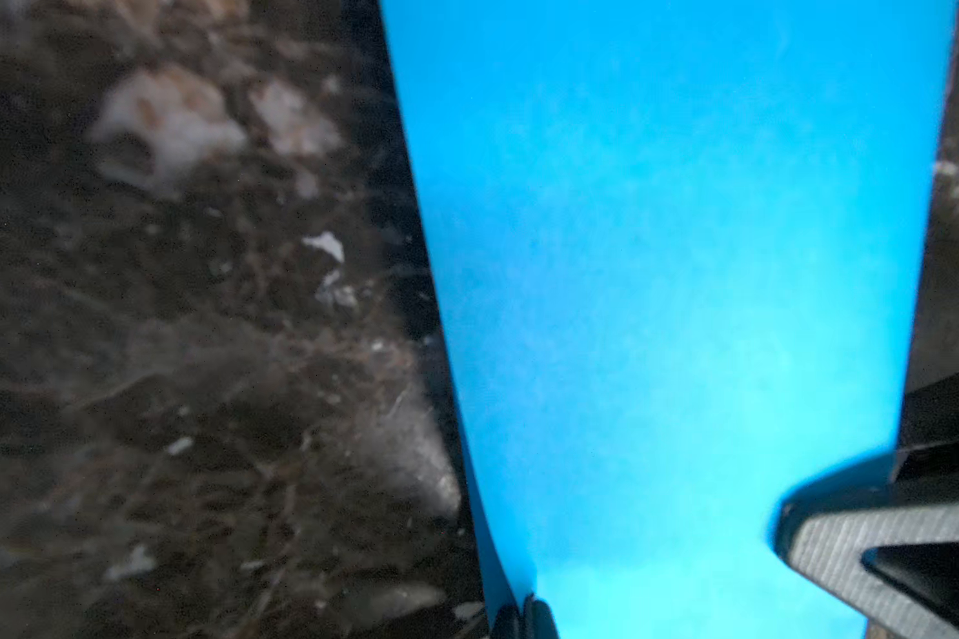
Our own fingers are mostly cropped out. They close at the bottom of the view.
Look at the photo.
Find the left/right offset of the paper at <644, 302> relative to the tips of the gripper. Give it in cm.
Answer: 2.4 right
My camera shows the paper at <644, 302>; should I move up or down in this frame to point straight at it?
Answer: up
